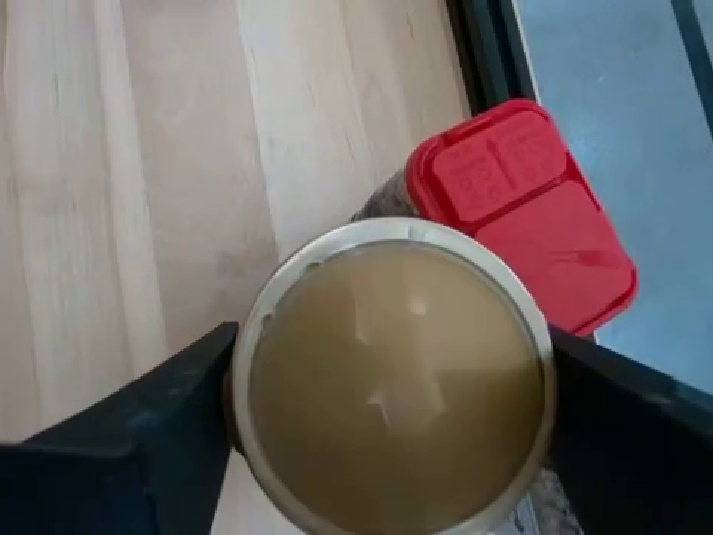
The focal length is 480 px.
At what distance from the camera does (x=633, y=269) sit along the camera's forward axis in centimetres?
13.2

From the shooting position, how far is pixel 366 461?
78mm

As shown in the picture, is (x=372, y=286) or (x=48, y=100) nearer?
(x=372, y=286)

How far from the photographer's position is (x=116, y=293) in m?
0.178

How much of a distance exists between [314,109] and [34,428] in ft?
0.536

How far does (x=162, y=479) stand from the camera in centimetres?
6.2

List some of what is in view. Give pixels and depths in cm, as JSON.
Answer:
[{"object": "pink-red packet", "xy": [526, 208], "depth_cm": 12.8}, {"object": "lid", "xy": [245, 390], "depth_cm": 8.1}, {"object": "tan-topped round jar", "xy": [394, 370], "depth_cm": 8.1}]

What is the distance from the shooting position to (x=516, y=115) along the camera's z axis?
131 millimetres

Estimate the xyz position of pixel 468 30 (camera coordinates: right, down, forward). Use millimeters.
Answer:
(51, -109, 224)

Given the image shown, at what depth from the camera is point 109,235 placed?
18.0 centimetres

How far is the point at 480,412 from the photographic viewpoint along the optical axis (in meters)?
0.083

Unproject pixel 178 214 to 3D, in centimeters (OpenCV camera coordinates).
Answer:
(-7.0, -2.1, 18.7)

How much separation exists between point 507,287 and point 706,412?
1.34 inches

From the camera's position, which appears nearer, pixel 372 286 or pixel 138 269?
pixel 372 286

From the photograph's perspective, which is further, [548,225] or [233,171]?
[233,171]

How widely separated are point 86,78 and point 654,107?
82.8 centimetres

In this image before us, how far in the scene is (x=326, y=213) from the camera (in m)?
0.202

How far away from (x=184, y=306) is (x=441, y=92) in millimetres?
147
